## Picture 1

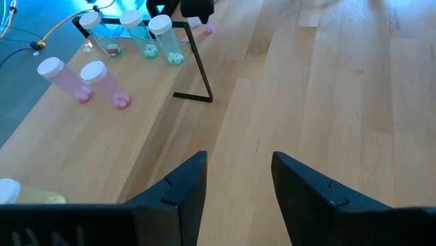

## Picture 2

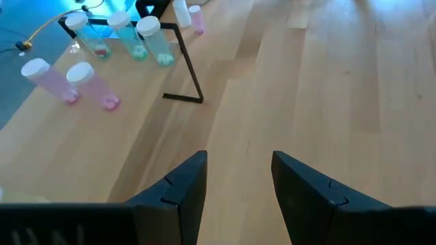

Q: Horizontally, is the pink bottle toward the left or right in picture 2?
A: left
